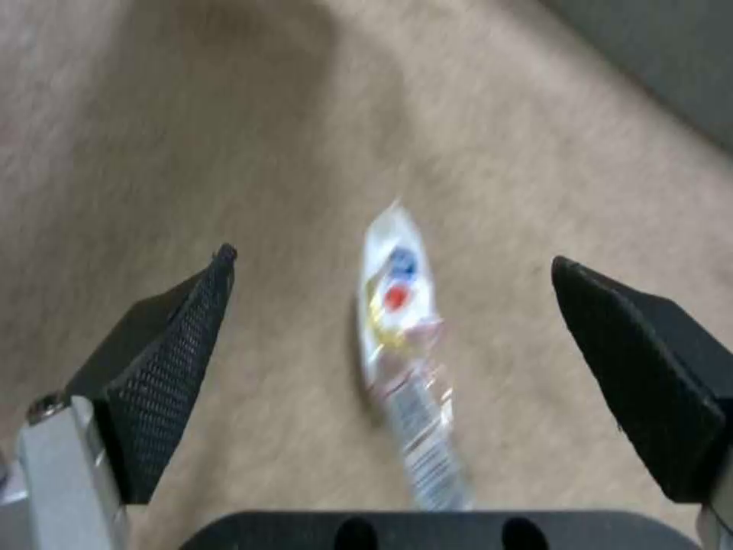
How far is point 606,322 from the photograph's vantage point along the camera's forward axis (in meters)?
0.10

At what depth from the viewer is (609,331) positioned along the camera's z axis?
0.09 metres

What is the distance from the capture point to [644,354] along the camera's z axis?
0.272 ft

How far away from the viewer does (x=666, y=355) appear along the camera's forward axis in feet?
0.25

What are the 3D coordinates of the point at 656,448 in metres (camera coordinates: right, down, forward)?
(0.063, 0.028, 0.080)

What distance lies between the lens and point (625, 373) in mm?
89

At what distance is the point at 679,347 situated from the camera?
78 mm

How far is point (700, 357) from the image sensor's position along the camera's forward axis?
7.6 cm

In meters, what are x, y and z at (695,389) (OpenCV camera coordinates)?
(0.063, 0.016, 0.070)

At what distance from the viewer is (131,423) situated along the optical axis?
73 millimetres

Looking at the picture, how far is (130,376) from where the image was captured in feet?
0.24

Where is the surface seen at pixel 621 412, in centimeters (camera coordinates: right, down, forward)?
(6.2, 2.5, 9.0)
